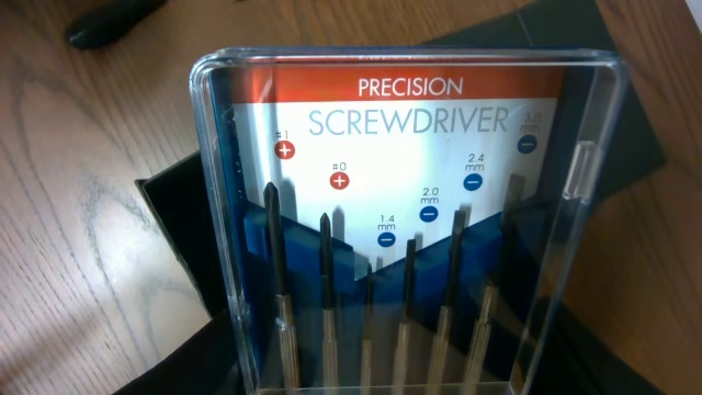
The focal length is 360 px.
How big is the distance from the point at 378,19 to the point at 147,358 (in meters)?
0.37

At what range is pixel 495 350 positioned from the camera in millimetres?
73

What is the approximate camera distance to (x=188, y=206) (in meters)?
0.24

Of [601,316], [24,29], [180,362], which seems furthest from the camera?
[601,316]

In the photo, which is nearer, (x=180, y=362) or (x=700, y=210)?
(x=180, y=362)

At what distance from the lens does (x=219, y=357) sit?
0.216 feet

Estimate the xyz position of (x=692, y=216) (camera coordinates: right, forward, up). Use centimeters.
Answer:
(35.0, 35.8, -2.1)

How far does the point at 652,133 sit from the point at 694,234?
0.373ft

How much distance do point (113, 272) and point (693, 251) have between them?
0.56 meters

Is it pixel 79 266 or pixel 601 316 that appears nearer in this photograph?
pixel 79 266

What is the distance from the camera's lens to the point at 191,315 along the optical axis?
315mm

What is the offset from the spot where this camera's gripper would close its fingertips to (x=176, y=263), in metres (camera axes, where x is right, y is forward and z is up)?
(-0.151, 0.217, -0.025)

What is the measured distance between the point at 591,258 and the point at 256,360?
376mm

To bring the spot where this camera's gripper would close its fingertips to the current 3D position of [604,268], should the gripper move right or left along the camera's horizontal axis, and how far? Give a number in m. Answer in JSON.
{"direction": "right", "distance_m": 0.256}

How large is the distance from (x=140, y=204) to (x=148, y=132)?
0.06 meters

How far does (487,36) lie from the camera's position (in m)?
0.33

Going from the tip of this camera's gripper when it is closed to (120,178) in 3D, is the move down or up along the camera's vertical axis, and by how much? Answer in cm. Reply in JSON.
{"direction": "up", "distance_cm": 5.0}

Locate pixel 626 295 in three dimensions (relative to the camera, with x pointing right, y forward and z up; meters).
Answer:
(0.281, 0.355, -0.100)

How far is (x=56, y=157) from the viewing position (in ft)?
0.98

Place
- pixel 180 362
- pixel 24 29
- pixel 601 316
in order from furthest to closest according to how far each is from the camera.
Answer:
1. pixel 601 316
2. pixel 24 29
3. pixel 180 362

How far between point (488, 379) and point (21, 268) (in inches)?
15.12

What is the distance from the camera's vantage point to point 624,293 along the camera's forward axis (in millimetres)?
354

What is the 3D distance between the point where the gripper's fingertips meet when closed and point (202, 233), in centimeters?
18.1

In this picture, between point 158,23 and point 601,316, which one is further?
point 601,316

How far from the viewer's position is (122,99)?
30.3 centimetres

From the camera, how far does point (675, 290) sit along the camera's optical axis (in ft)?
1.18

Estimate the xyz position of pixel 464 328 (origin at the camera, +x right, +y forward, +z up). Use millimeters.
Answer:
(26, 79, -30)
